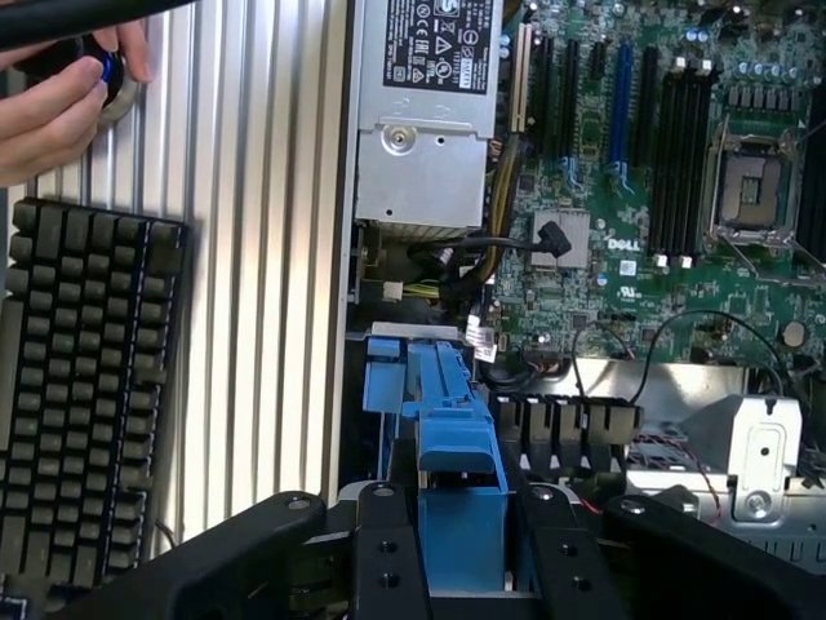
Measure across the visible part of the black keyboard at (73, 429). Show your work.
Physical span ≈ 29.0 cm
Opposite edges: (53, 582), (102, 210)
Apparent span = √((102 − 53)² + (582 − 210)²) = 375 px
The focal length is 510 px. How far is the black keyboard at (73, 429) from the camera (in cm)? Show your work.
Distance = focal length × physical span ÷ apparent span = 510 × 29.0 ÷ 375 = 39.4 cm
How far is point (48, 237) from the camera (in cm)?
37.1
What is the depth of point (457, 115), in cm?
24.7
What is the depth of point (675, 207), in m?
0.406
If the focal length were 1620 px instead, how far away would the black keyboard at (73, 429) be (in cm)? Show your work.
Distance = focal length × physical span ÷ apparent span = 1620 × 29.0 ÷ 375 = 125.3 cm
